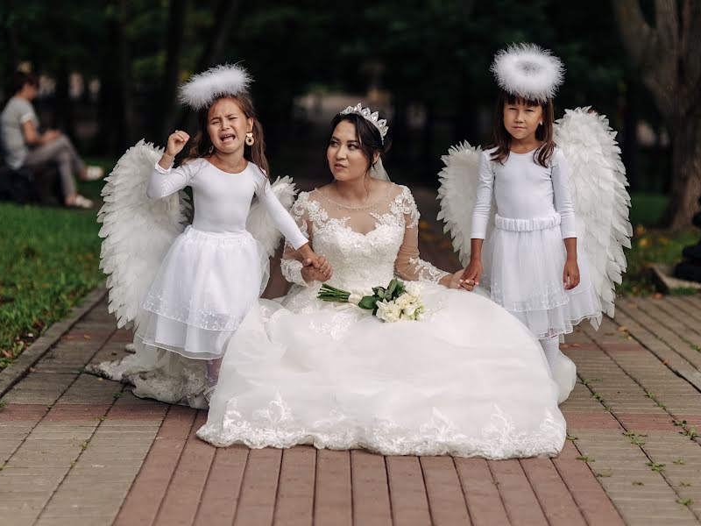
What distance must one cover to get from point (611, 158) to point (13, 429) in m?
3.63

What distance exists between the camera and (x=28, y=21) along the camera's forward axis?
61.3 feet

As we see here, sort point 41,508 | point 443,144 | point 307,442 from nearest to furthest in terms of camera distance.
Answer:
point 41,508
point 307,442
point 443,144

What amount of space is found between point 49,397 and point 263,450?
166 cm

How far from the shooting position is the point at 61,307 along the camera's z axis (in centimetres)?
882

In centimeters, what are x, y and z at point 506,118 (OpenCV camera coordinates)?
(85, -79, 595)

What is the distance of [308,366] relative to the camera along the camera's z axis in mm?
5539

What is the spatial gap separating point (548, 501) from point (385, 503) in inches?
27.7

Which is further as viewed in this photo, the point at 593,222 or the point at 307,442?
the point at 593,222

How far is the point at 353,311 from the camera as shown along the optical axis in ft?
19.0

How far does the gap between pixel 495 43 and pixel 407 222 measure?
12.2 meters

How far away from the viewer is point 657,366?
23.7 feet

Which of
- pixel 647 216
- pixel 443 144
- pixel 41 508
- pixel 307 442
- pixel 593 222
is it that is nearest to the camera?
pixel 41 508

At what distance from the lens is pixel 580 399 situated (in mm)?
6408

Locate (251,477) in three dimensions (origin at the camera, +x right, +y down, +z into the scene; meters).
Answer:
(-0.45, 0.97, 4.93)

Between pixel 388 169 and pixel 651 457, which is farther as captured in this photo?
pixel 388 169

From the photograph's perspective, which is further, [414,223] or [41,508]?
[414,223]

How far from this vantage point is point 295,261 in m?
6.06

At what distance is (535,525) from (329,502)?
872 mm

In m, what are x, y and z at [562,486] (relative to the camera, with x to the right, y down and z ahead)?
(0.95, 1.00, 4.87)

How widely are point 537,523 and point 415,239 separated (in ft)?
7.19

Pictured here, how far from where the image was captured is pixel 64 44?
23.4 metres

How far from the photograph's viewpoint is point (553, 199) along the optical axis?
6111mm
